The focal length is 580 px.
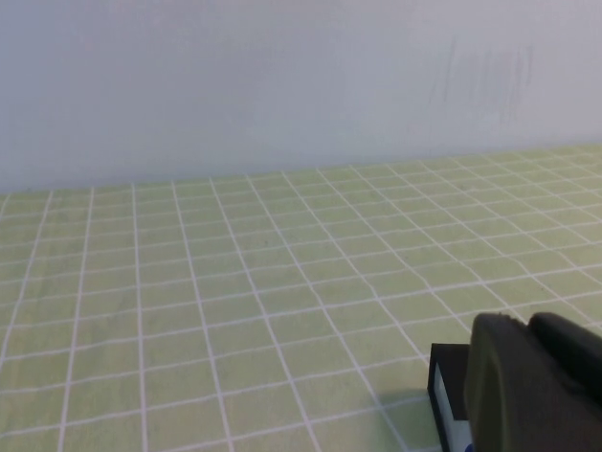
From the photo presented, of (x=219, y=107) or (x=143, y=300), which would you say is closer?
(x=143, y=300)

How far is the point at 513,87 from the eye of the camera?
2.661 feet

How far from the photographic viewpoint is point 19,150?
2.191 feet

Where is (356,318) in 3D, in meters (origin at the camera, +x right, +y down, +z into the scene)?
(0.044, 0.073, 0.453)

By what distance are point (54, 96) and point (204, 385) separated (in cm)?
42.3

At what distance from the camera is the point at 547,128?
857mm

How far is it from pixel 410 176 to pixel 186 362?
17.71 inches

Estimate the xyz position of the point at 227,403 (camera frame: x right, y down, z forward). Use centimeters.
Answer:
(-4.7, 11.4, 36.9)

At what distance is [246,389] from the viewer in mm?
381

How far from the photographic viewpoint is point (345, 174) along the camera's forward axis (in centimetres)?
77.4

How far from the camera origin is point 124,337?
0.43 meters

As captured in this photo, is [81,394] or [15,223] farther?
[15,223]

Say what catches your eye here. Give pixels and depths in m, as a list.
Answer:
- case [448, 380]: 0.322 m
- pale wall [280, 74]: 0.710 m

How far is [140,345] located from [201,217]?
23.1 cm

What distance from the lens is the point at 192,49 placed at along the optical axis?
667 mm

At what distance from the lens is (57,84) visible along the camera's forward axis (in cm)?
64.5

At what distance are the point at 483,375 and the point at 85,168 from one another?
2.197 ft

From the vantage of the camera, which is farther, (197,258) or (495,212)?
(495,212)
